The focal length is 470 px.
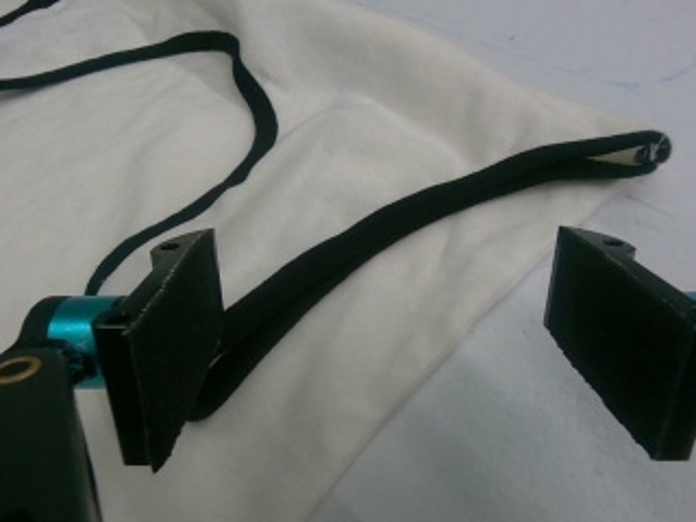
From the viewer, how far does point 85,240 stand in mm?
156

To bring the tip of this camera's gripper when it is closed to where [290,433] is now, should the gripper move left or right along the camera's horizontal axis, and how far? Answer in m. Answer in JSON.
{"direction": "left", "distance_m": 0.021}

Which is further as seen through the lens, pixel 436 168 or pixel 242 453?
pixel 436 168

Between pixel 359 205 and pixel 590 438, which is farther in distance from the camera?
pixel 359 205

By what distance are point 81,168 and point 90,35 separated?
0.11m

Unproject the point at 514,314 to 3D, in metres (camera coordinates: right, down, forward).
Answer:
(0.049, 0.016, 0.141)

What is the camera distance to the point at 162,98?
204mm

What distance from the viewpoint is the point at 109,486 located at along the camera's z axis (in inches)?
4.29

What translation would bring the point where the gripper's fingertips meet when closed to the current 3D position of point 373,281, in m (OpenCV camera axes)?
(0.002, 0.000, 0.036)

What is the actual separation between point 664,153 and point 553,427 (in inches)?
4.01

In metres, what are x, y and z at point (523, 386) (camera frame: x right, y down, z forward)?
(0.047, 0.033, 0.127)

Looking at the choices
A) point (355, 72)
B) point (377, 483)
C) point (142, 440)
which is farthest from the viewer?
point (355, 72)

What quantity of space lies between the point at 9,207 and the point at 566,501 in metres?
0.20

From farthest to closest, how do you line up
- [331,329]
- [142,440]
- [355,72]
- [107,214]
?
[355,72] > [107,214] > [331,329] > [142,440]

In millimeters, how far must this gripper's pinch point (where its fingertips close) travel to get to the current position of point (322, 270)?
38

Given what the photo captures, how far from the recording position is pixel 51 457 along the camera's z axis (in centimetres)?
4.7

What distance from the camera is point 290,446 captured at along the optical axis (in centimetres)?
11.8

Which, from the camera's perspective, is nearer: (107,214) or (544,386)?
(544,386)

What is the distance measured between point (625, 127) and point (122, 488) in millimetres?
211

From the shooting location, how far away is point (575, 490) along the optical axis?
111 millimetres

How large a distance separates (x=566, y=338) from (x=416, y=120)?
12.6 cm

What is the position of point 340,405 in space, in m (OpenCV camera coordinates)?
(-0.002, 0.038, 0.125)

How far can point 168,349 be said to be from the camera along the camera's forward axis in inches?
2.94

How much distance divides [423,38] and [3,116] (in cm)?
18.6

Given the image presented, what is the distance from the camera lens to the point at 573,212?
164 mm

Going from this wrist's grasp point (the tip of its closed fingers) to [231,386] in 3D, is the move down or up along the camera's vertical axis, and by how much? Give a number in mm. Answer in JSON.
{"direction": "down", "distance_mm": 27}

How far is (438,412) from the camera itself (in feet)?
0.41
